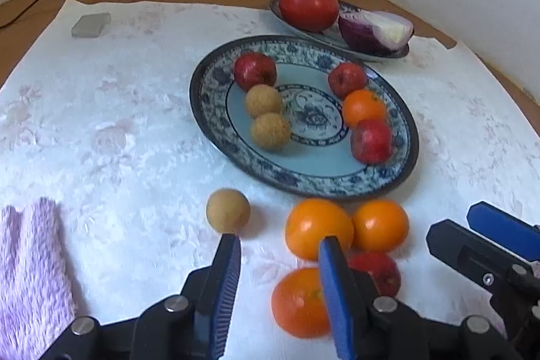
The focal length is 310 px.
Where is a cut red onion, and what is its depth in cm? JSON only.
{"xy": [374, 30], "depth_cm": 27.2}
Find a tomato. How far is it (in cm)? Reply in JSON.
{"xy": [308, 4], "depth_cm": 29.5}
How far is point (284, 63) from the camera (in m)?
0.27
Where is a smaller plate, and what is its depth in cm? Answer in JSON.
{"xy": [277, 11], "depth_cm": 31.8}
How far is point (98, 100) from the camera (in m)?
0.20
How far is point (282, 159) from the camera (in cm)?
20.1
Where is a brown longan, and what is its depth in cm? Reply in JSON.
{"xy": [228, 210], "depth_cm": 15.4}
